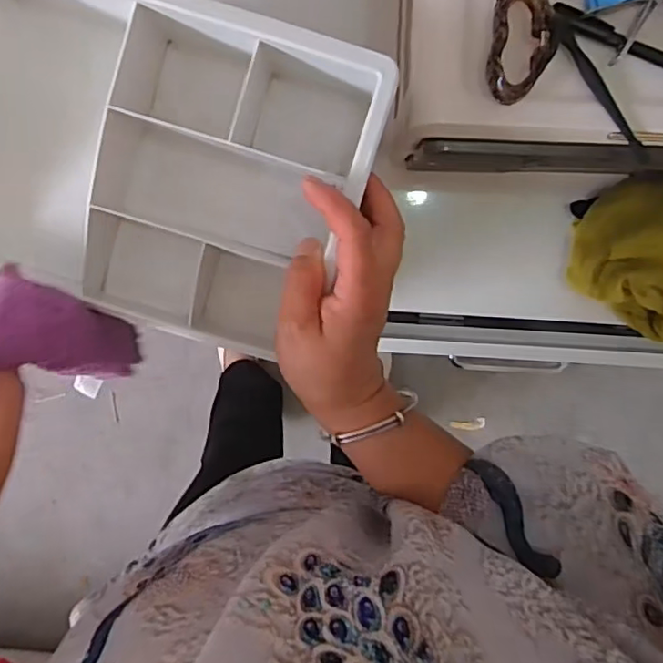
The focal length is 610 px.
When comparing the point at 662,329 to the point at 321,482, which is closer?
the point at 321,482

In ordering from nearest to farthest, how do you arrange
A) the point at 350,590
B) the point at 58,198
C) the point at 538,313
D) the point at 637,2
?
1. the point at 350,590
2. the point at 637,2
3. the point at 58,198
4. the point at 538,313

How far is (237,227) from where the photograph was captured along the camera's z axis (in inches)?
16.49

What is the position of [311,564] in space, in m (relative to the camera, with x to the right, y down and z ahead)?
(-0.009, 0.108, 0.297)

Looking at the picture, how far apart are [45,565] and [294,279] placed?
4.393 feet

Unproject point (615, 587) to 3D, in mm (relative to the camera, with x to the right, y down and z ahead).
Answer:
(148, 132, 326)

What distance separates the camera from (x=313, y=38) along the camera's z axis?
1.125 feet

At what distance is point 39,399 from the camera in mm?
1374

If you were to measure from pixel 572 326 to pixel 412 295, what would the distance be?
0.554 ft

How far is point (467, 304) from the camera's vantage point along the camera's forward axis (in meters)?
0.658

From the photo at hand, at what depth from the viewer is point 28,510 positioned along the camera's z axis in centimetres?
139.6

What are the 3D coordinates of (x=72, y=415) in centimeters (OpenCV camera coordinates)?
(-57.7, 18.2, 138.8)

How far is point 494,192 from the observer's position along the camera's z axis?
59.6 cm

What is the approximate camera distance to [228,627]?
0.879 feet

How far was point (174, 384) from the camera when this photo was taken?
1400mm

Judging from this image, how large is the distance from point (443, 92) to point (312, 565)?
286 mm

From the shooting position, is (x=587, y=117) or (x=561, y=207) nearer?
(x=587, y=117)

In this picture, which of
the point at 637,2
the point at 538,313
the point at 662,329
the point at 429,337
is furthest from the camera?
the point at 429,337

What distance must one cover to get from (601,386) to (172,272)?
109.8cm

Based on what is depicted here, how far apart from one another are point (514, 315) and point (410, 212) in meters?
0.154

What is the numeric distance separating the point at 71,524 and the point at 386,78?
138.1cm

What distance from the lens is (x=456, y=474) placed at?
14.76 inches

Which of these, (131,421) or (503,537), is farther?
(131,421)
